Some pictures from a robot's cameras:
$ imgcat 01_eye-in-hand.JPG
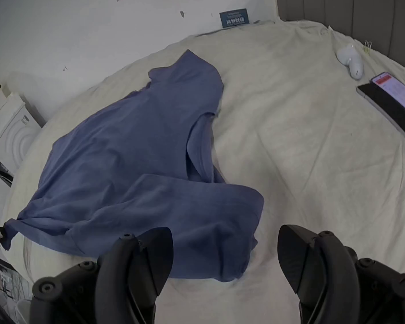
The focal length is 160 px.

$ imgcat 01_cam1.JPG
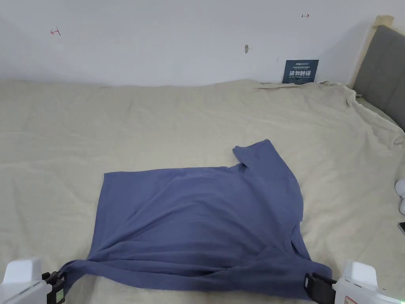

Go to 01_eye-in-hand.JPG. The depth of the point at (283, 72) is 26.8 cm.
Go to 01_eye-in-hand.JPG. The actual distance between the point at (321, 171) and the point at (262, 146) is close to 8.0 cm.
